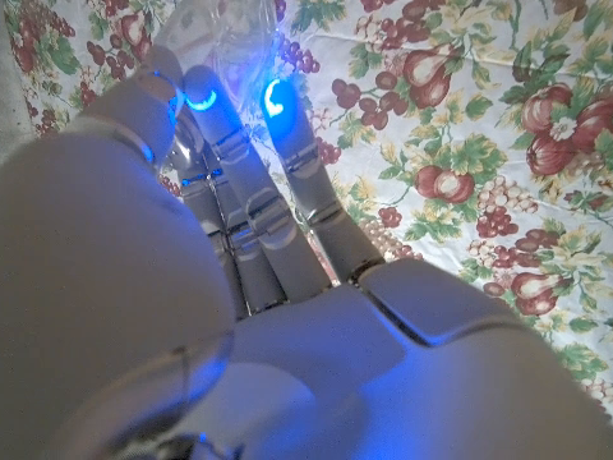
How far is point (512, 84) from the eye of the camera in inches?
20.26

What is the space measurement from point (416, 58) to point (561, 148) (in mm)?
267

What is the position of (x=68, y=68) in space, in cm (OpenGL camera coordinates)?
(-59.6, 37.3, -63.9)

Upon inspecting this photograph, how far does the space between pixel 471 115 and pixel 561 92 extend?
0.115 m

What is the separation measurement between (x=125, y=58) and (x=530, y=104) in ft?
2.579

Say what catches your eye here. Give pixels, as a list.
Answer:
- clear shaker (225,37)

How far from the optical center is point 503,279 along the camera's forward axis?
616 millimetres

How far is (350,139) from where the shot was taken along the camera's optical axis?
1.891 feet

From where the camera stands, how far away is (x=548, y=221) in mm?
571

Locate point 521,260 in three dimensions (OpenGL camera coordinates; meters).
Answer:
(0.391, -0.052, -0.599)

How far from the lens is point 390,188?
595 mm

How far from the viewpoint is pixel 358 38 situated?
519 millimetres

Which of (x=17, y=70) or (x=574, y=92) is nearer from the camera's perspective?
(x=574, y=92)

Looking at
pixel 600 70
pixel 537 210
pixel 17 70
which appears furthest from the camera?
pixel 17 70

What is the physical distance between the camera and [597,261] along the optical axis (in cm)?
57.9

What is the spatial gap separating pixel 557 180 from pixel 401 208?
23.7 cm

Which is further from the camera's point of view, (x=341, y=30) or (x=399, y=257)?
(x=399, y=257)

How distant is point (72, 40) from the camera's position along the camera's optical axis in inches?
24.08
